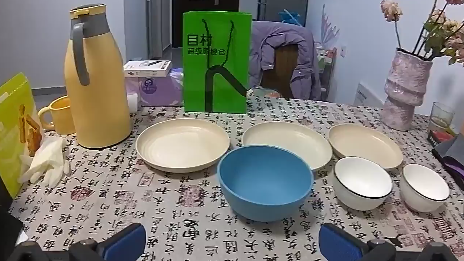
Input: The green paper bag at column 216, row 46 — how wide is it in reality (centimeters)? Leave out the unit.
Output: 17.1
Input: Tell me how far into the scene the green paper bag at column 216, row 46 sits, measured from the camera. (Unit: centimeters) Leave out the unit.
Output: 65.7
Input: In this picture, how far from the camera is the yellow mug (centimeters)? Leave out the unit.
Output: 58.3
Input: Which object, the yellow jug or the white box at column 152, row 68, has more distance to the camera?
Output: white box
